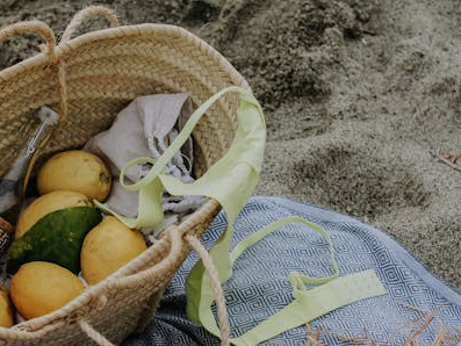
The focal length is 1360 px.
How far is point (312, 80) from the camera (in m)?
1.921
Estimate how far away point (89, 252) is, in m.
1.516
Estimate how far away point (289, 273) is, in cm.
162.3
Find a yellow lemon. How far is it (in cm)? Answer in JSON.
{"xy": [43, 288], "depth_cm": 147.1}
